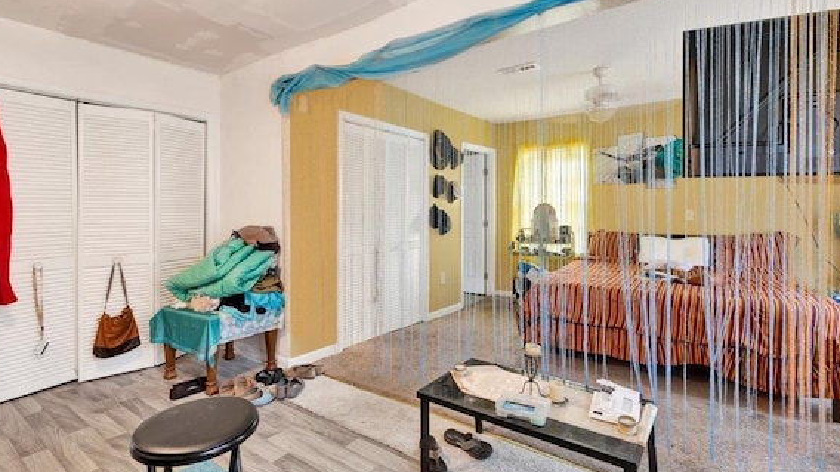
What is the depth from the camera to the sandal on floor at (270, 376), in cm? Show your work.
Edges: (254, 378), (286, 375)
Real span across the view ≈ 21.9 cm
Apparent span = sqrt((286 - 254)^2 + (378 - 375)^2) = 32 px
Focal length ≈ 400 px
Distance from the camera = focal length * real span / apparent span = 400 * 21.9 / 32 = 273.8 cm
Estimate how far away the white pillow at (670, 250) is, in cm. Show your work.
Edges: (638, 252), (710, 254)
Real span across the view ≈ 35.0 cm
Apparent span = sqrt((710 - 638)^2 + (254 - 252)^2) = 72 px
Distance from the camera = focal length * real span / apparent span = 400 * 35.0 / 72 = 194.4 cm
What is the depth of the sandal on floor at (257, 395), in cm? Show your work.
Edges: (252, 387), (269, 404)
Real span across the view ≈ 15.1 cm
Apparent span = sqrt((269 - 252)^2 + (404 - 387)^2) = 24 px
Distance from the camera = focal length * real span / apparent span = 400 * 15.1 / 24 = 251.7 cm
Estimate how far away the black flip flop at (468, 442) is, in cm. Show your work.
Edges: (445, 431), (491, 455)
Real span across the view ≈ 26.6 cm
Apparent span = sqrt((491 - 445)^2 + (455 - 431)^2) = 52 px
Distance from the camera = focal length * real span / apparent span = 400 * 26.6 / 52 = 204.6 cm
